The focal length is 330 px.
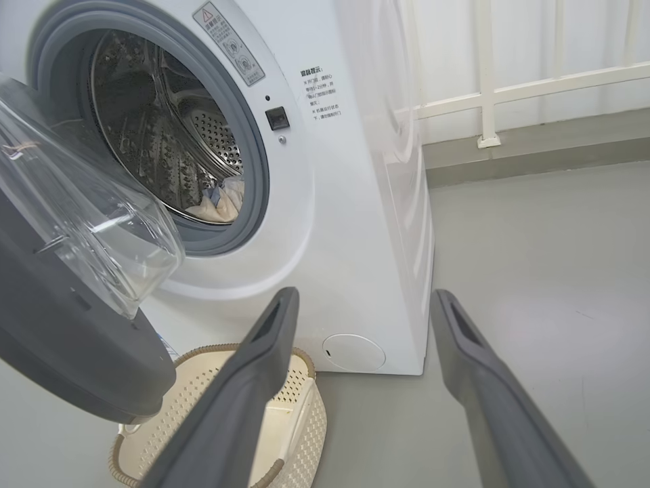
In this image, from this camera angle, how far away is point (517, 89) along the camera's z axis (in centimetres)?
94.8

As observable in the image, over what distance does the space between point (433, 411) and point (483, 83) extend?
0.931 metres

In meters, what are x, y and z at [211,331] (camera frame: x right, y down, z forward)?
(-0.200, 0.155, 0.607)

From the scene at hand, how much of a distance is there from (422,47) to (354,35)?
0.842 metres

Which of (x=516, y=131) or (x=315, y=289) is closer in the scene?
(x=315, y=289)

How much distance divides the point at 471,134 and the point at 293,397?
3.253 feet

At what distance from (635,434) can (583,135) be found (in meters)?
0.916

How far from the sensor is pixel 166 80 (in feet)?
2.098

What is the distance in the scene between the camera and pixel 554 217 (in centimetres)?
76.9

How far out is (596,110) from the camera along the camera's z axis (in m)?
0.979

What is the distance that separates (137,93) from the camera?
617 mm

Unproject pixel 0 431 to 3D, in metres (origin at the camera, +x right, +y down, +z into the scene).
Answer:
(-0.756, 0.436, 0.787)

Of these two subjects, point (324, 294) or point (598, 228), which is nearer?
point (324, 294)

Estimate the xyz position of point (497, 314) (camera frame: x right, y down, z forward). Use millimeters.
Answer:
(321, 131, 589)

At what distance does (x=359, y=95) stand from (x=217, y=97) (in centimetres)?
15.4

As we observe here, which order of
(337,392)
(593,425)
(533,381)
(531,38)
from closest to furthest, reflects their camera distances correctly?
(593,425)
(533,381)
(337,392)
(531,38)

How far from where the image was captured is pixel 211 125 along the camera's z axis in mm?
712

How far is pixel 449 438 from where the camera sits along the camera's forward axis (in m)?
0.440

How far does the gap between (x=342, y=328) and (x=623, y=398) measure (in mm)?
393

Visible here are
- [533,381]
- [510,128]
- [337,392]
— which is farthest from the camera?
[510,128]

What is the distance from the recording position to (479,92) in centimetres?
97.8

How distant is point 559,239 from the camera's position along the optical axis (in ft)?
2.294

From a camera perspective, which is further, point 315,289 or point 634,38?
point 634,38
